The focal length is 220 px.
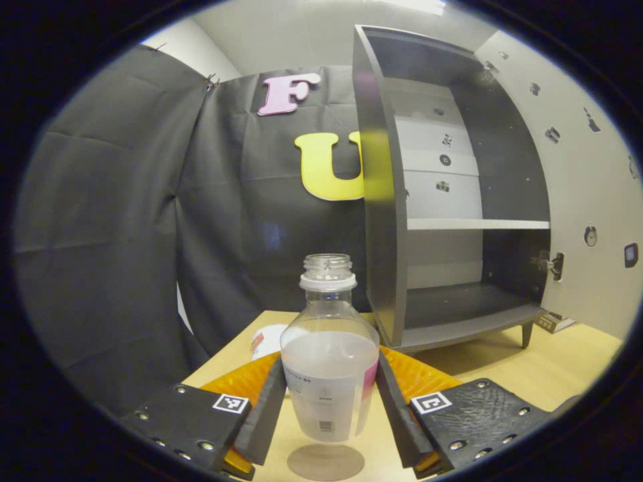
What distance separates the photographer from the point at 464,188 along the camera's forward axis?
0.528 metres

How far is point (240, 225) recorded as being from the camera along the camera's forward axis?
75.0cm

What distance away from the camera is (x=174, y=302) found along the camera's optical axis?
0.654 metres

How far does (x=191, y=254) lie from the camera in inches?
28.95

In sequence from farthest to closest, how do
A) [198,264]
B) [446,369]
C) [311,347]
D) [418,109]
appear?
[198,264] → [418,109] → [446,369] → [311,347]

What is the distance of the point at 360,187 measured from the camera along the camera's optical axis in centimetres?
70.1

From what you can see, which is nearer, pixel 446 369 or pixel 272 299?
pixel 446 369

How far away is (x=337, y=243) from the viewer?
729 mm

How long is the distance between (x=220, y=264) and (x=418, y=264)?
27.05 inches

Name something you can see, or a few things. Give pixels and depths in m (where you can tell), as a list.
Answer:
- wooden table [573, 369]
- shelf [475, 225]: 0.267 m
- grey cabinet [382, 201]
- bottle [329, 348]: 0.096 m

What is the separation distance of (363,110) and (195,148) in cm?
73.8

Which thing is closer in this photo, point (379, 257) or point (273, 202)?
point (379, 257)

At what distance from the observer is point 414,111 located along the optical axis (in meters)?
0.540

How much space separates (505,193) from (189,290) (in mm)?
1166

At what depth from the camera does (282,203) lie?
73.1 cm

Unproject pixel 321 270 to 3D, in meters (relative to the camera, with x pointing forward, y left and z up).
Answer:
(0.111, 0.000, -0.017)

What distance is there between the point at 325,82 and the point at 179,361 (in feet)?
5.078

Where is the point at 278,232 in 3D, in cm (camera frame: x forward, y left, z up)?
(73.6, 14.9, 3.3)
